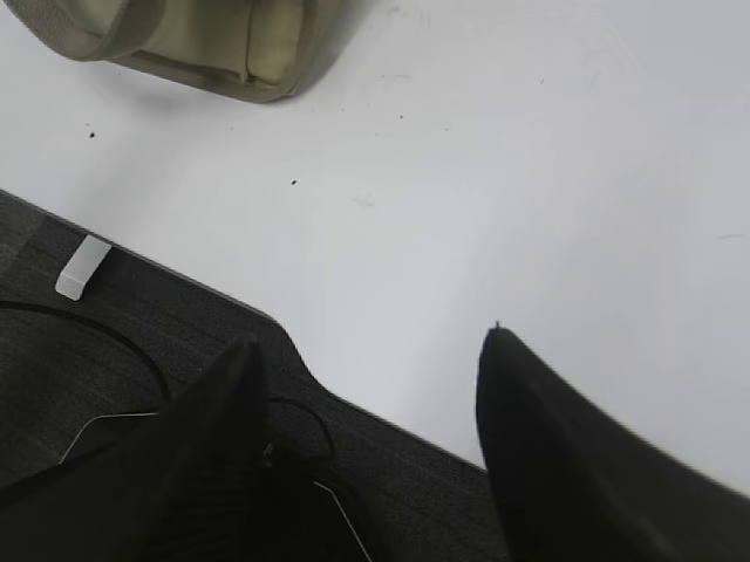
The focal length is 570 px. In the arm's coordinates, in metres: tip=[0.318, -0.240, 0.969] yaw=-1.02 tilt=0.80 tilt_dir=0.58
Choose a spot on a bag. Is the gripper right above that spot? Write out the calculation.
Bag: at (243, 49)
Spot straight below the gripper: (378, 474)
Error right in the image ≈ -0.080 m
Error up in the image ≈ 0.237 m
Image right, in the arm's axes = (cos(yaw), sin(yaw)) = (cos(-1.02), sin(-1.02)) = (0.523, -0.852)
Image up, in the arm's axes = (-sin(yaw), cos(yaw)) = (0.852, 0.523)
Move = error right × image right + error up × image up = -0.080 × (0.523, -0.852) + 0.237 × (0.852, 0.523) = (0.160, 0.192) m
Target = tip + move = (0.318, -0.240) + (0.160, 0.192) = (0.478, -0.048) m
Distance to move = √(0.160² + 0.192²) = 0.250 m
Lined up (within 0.02 m)? 0.250 ≥ 0.02, so no
